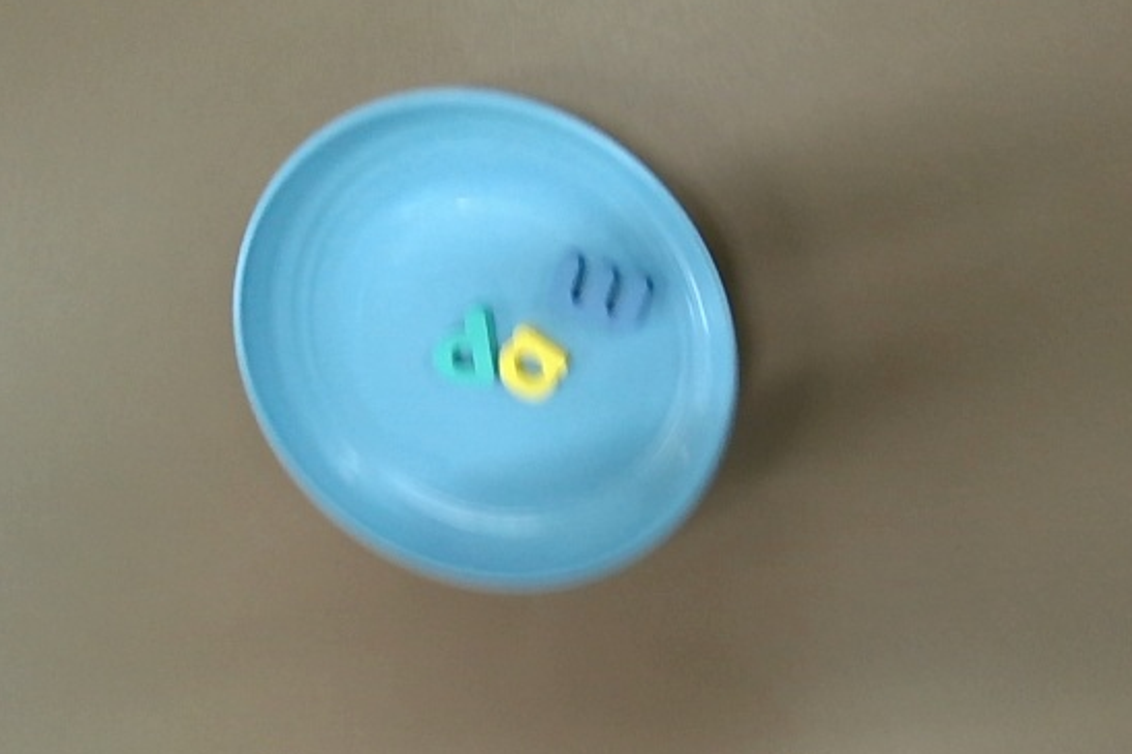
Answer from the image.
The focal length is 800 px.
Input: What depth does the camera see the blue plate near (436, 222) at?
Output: roughly 30.3 centimeters
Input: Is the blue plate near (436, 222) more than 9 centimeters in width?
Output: yes
